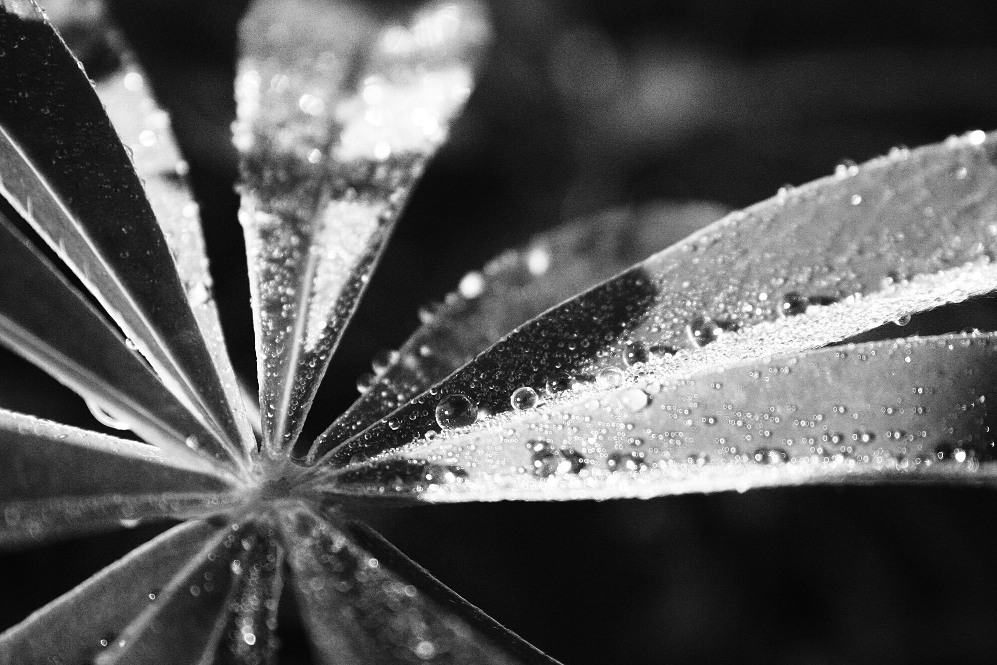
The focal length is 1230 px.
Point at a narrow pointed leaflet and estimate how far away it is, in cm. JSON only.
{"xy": [512, 303], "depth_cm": 6.7}
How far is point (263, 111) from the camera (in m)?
0.066
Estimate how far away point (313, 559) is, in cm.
4.9
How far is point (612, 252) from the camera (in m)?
0.073
